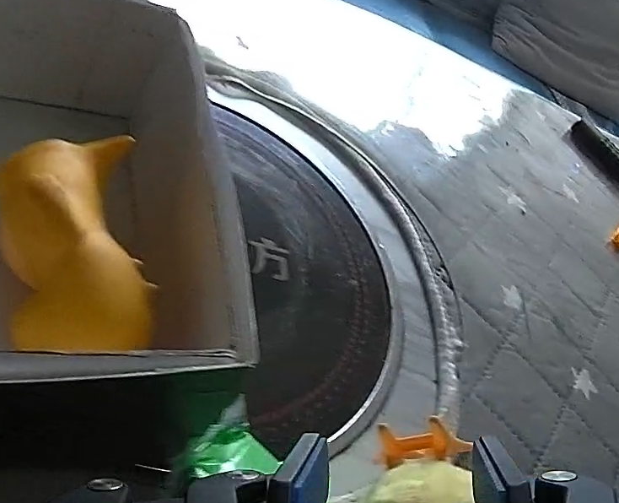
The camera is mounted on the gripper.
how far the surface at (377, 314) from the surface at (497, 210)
0.173 m.
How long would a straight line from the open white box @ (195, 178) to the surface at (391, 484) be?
0.125 m.
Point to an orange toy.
(68, 245)
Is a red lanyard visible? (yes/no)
No.
